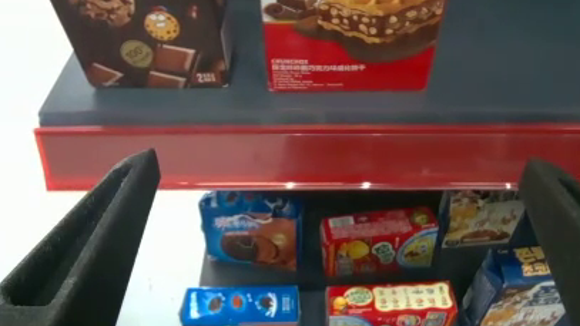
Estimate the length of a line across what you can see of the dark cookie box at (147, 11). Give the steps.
True size ≈ 8.4 cm
Edge pixels: (57, 11), (224, 11)
Size in the image = 224 - 57 = 167 px
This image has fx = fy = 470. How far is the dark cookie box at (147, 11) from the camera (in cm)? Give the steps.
Distance = focal length · true size / size in the image = 470 · 8.4 / 167 = 23.6 cm
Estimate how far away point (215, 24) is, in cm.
23.4
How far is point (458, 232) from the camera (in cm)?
59.2
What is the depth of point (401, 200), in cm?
55.1
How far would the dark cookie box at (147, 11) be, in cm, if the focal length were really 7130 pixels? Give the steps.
Distance = focal length · true size / size in the image = 7130 · 8.4 / 167 = 358.6 cm
